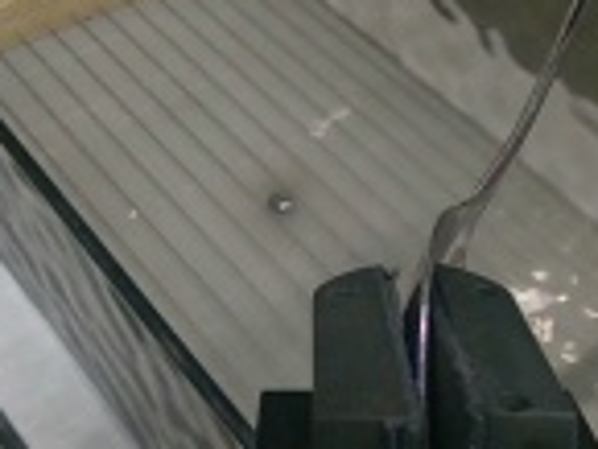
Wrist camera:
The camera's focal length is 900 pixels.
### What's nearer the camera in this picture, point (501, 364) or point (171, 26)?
point (501, 364)

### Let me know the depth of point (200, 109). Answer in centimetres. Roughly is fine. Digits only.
30

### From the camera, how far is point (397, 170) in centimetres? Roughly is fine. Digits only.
28

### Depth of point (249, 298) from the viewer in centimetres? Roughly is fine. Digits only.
25

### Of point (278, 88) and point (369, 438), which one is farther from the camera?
point (278, 88)

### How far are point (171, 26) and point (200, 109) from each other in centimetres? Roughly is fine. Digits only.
4

